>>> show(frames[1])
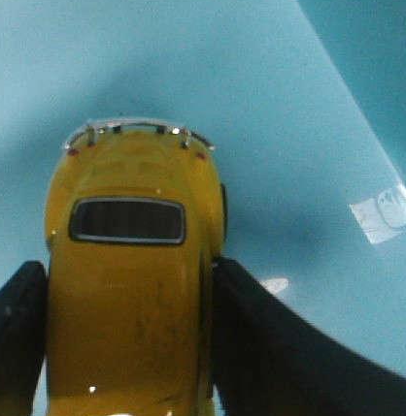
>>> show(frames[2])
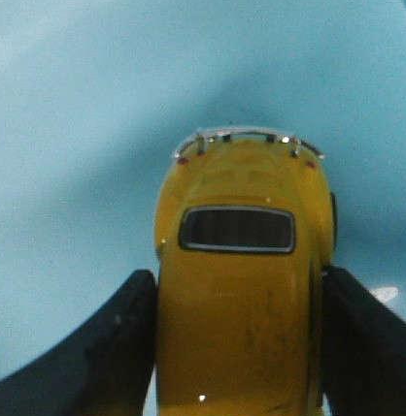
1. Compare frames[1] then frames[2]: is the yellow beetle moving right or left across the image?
Right
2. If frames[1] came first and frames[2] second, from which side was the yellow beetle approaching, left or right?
Left
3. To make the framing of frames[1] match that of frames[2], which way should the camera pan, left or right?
Left
